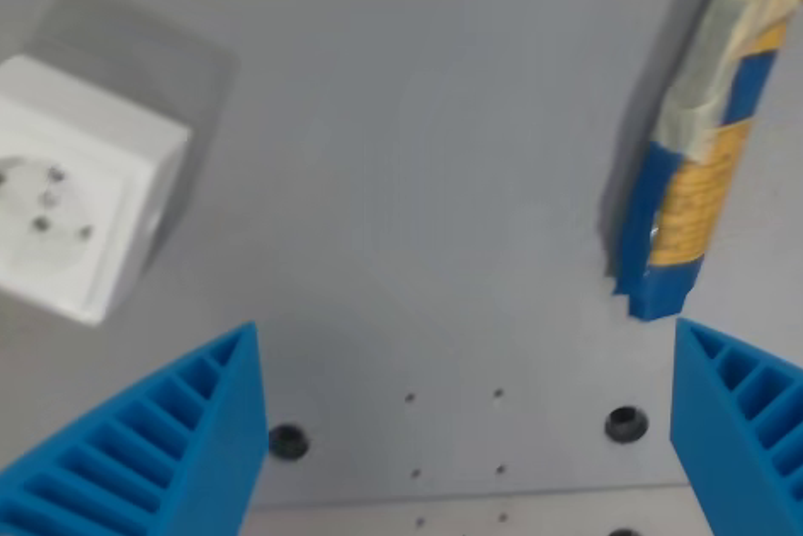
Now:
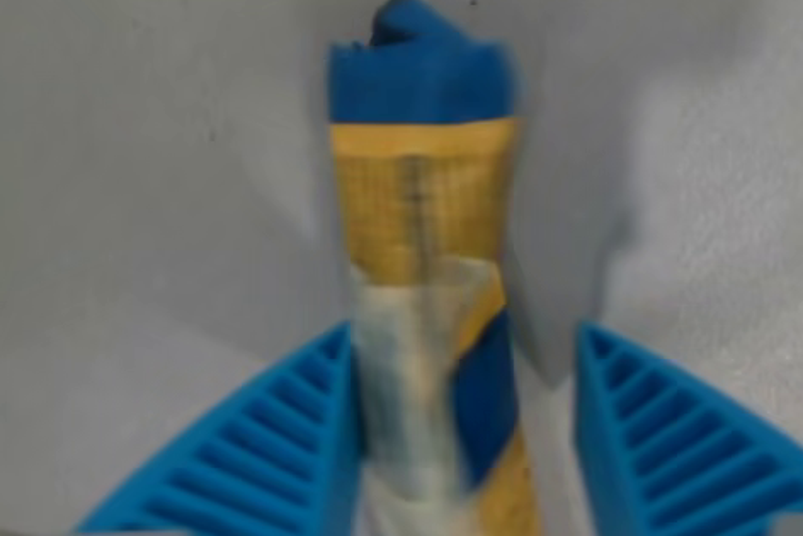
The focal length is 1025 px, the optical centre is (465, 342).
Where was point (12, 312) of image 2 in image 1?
out of view
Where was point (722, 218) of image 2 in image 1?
out of view
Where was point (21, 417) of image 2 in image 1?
[481, 32]
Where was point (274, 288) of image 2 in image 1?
out of view
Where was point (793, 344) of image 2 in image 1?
out of view
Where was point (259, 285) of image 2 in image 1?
out of view
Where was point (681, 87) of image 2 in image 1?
out of view
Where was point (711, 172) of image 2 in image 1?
out of view
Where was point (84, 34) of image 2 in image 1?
out of view
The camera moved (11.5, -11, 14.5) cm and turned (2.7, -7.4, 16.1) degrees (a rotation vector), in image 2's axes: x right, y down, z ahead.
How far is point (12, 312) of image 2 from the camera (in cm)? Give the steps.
In image 1: out of view, so can't triangulate
Depth by eye ≈ 20.4 cm
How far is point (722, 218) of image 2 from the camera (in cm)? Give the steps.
In image 1: out of view, so can't triangulate
Depth by eye ≈ 19.9 cm
